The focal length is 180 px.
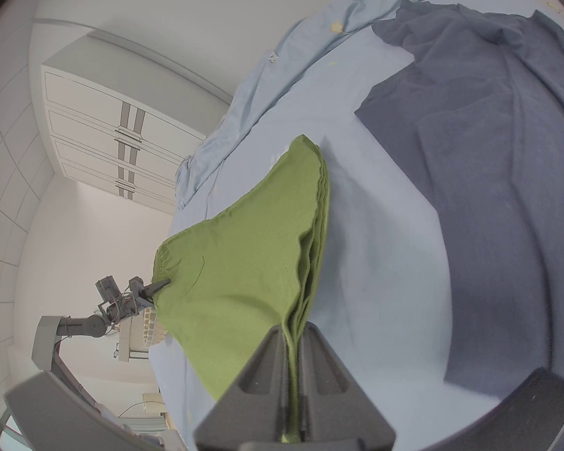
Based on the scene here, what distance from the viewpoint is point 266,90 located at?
0.409 meters

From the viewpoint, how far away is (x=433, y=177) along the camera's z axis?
10.1 cm

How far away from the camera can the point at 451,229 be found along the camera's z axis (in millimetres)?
85

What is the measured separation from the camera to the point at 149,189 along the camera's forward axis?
5.617ft

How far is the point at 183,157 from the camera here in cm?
132.9

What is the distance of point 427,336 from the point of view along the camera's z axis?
8.0cm

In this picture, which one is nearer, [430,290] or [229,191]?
[430,290]

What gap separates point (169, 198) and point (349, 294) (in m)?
2.259

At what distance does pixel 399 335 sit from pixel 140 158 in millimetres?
1896

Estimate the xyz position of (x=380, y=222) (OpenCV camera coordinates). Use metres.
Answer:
(0.079, -0.003, 0.132)

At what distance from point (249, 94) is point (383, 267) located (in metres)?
0.559

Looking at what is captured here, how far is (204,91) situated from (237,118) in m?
1.223

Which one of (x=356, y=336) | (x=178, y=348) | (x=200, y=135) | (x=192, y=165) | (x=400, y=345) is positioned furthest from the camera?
(x=200, y=135)

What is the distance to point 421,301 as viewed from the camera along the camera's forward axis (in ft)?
0.299

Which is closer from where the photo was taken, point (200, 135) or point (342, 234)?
point (342, 234)

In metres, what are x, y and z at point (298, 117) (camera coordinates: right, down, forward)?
(0.028, -0.194, 0.293)

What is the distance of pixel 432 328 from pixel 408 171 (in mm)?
118

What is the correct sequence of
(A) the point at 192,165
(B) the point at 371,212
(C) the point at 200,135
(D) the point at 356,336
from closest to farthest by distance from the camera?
(D) the point at 356,336 < (B) the point at 371,212 < (A) the point at 192,165 < (C) the point at 200,135

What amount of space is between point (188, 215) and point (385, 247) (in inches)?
31.13

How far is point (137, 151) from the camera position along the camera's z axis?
3.951 feet

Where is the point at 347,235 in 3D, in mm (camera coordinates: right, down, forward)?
(58, 9, 153)

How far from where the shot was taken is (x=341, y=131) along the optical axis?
7.86 inches

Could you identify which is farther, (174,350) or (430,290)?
(174,350)
